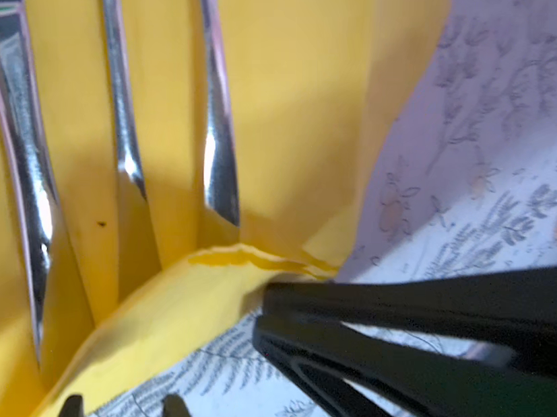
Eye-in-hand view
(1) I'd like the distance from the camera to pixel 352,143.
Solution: 16.5 cm
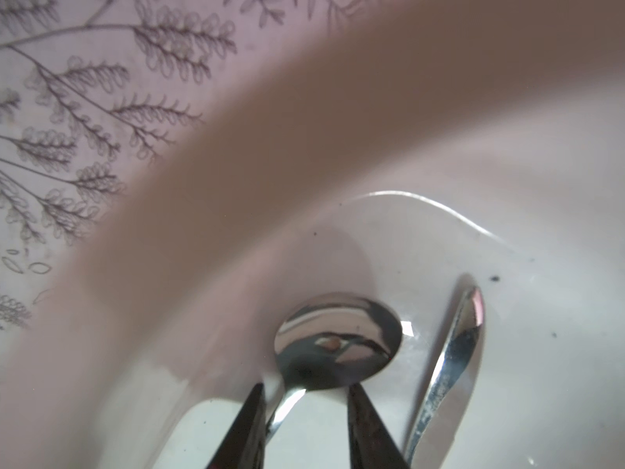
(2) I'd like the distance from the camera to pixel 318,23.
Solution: 6.7 cm
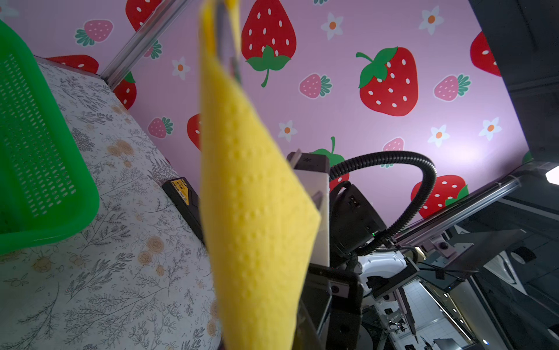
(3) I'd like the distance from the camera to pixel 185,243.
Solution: 50.4 cm
